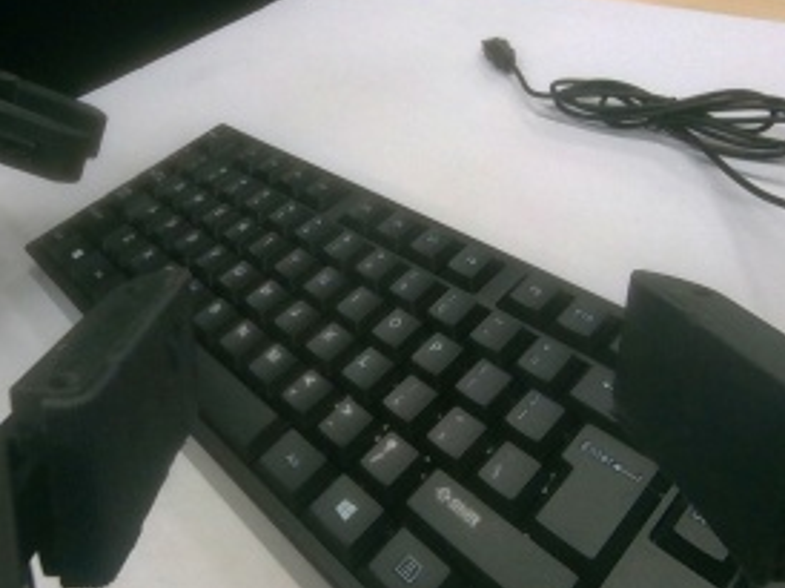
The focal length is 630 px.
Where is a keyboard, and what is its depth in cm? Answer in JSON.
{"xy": [411, 428], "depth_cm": 18.9}
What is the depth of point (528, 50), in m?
0.41
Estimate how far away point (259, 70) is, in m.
0.45
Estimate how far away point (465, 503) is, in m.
0.17
